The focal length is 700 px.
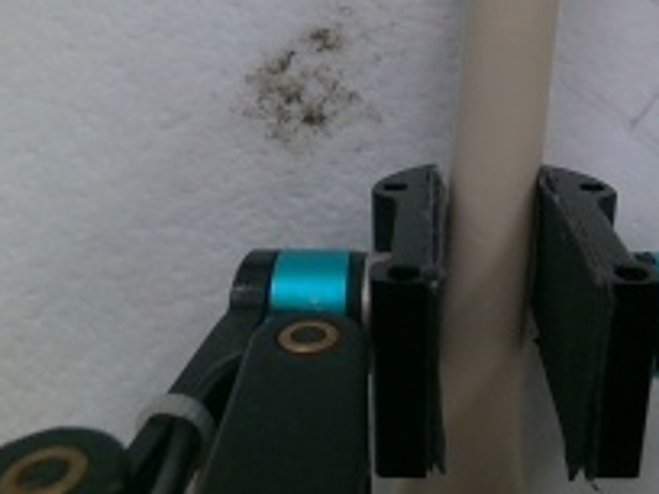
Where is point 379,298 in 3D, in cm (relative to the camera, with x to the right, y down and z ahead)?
(0.5, 0.5, 7.2)

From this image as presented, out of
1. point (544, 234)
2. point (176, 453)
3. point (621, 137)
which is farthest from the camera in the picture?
point (621, 137)

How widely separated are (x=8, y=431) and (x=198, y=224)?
0.044 metres

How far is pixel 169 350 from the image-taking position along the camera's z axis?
11.8 centimetres

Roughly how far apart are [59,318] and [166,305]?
1.8 cm

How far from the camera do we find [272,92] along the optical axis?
120 millimetres

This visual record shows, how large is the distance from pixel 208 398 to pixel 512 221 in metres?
0.046

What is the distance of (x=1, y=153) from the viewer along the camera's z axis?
12.6cm

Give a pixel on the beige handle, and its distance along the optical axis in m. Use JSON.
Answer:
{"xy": [505, 50], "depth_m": 0.091}

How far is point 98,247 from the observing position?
0.400 feet

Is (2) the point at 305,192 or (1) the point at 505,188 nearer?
(1) the point at 505,188

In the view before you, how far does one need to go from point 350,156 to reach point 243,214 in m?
0.020

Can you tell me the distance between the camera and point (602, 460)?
0.243 ft

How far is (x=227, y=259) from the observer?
118 mm

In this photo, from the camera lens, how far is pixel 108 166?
0.123 metres

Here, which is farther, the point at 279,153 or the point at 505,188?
the point at 279,153

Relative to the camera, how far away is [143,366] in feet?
0.389

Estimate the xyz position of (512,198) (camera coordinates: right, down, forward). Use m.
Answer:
(0.025, -0.007, 0.093)
